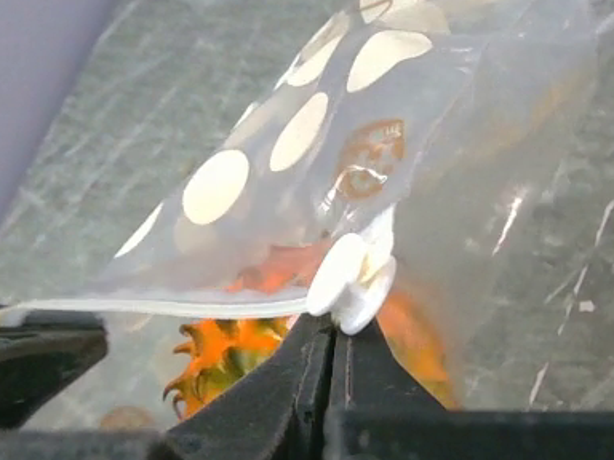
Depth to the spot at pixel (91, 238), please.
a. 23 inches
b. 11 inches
a
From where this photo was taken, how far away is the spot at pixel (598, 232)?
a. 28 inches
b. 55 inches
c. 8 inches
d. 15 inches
d
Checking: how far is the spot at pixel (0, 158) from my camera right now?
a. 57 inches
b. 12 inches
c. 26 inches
c
